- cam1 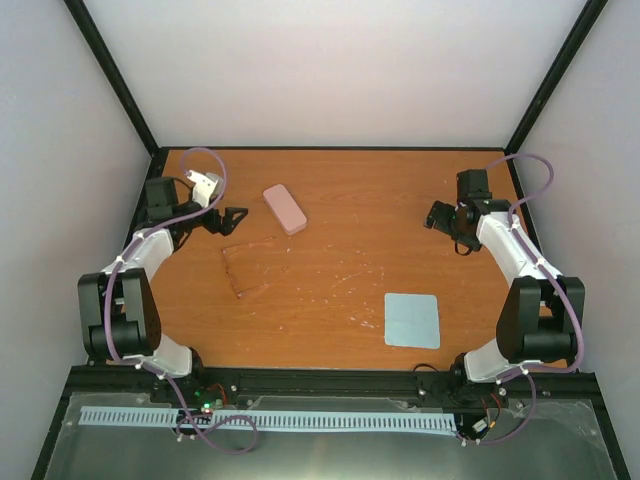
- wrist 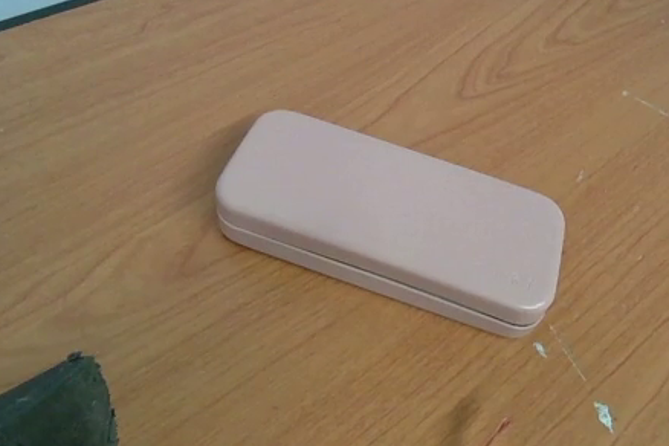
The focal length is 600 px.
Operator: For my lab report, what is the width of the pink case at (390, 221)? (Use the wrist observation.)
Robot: 7.2 cm
